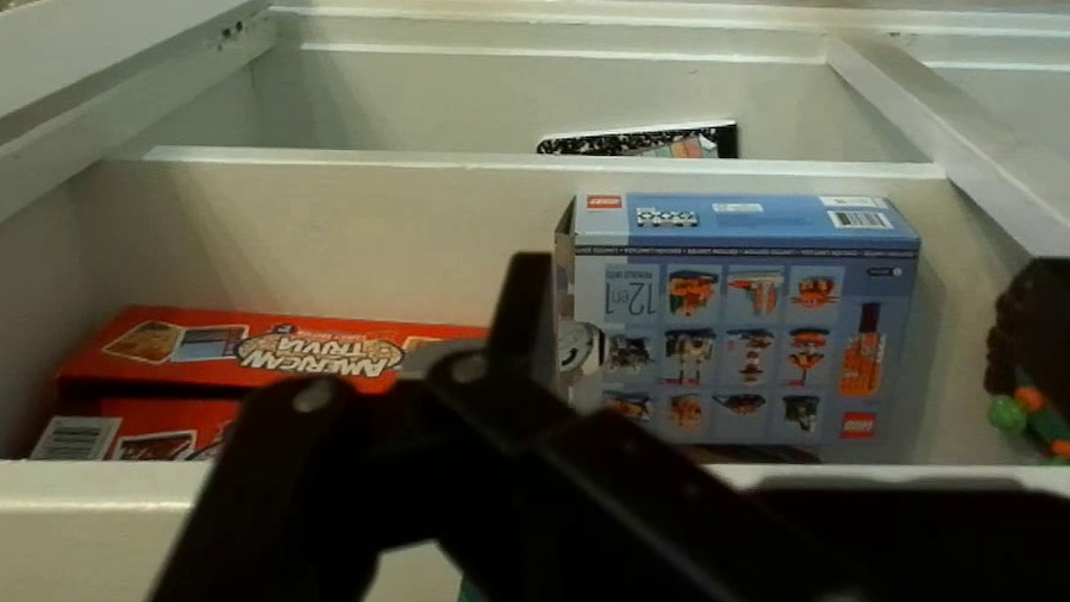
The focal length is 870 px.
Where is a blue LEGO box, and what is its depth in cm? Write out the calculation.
Pixel: (769, 331)
Edge pixels: (734, 446), (739, 193)
Span in pixels = √((739 − 734)² + (446 − 193)²) = 253 px
Physical span ≈ 14.9 cm
Distance from the camera = focal length × physical span / span in pixels = 870 × 14.9 / 253 = 51.2 cm
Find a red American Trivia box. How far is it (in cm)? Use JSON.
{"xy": [292, 349], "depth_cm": 50.6}
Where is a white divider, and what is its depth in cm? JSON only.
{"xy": [1043, 189], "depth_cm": 42.4}
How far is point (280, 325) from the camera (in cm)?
52.8
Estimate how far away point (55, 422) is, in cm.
45.7
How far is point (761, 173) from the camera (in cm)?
52.1
